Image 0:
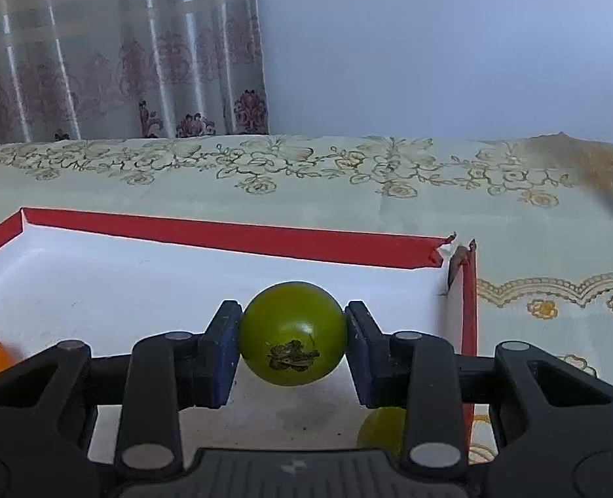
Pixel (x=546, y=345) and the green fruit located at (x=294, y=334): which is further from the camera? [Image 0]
Pixel (x=546, y=345) is further.
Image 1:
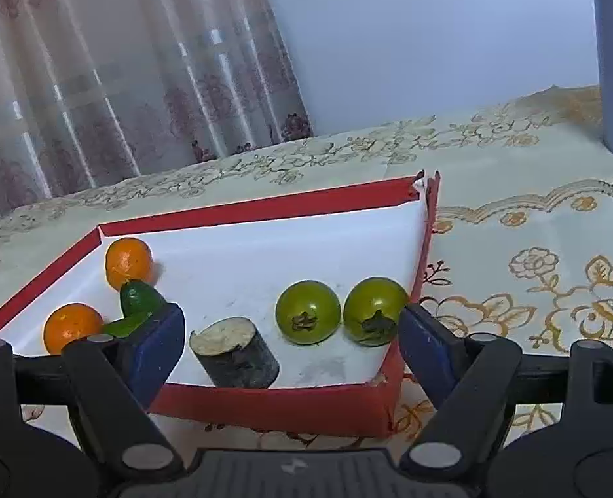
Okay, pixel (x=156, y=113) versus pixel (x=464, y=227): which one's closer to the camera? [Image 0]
Pixel (x=464, y=227) sits closer.
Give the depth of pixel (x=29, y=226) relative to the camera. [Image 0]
The camera is 0.331 meters from pixel (x=29, y=226).
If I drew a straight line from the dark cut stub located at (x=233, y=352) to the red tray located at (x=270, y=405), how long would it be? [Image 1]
My estimate is 0.038 meters.
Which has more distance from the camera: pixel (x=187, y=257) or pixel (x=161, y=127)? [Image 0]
Pixel (x=161, y=127) is the more distant one.
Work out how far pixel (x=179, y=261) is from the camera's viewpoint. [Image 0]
Close to 0.303 meters.
